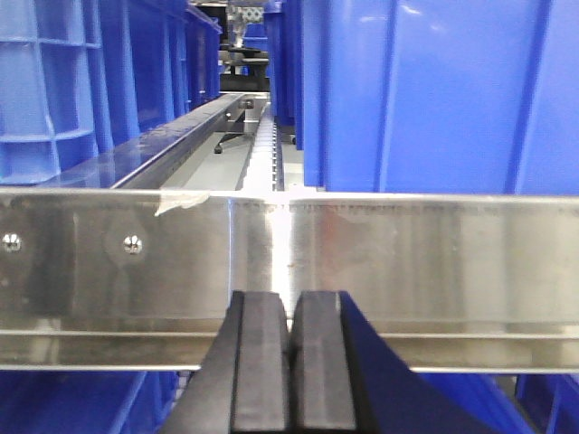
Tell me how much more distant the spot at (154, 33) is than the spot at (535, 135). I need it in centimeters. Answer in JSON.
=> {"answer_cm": 25.1}
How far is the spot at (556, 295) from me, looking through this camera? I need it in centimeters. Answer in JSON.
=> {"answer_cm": 23.0}
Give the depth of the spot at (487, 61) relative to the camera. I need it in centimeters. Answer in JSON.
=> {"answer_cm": 21.7}
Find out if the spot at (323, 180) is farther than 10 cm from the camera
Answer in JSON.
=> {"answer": true}
